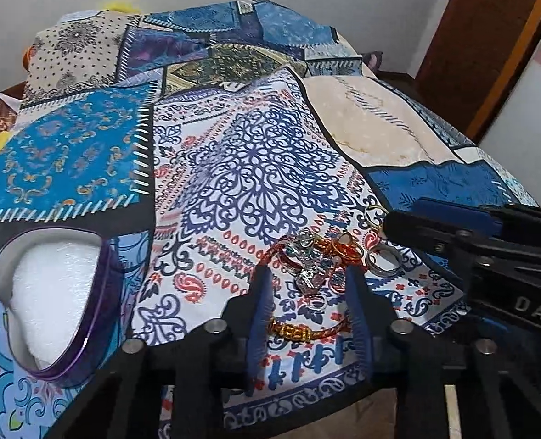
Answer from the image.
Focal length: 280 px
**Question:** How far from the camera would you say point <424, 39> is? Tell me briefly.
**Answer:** The depth is 159.5 cm.

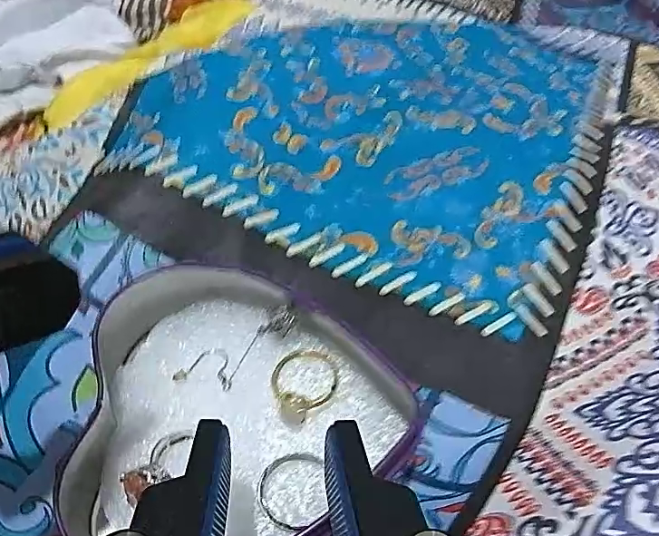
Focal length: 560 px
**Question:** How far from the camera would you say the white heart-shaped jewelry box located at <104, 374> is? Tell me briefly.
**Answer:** The depth is 15.3 cm.

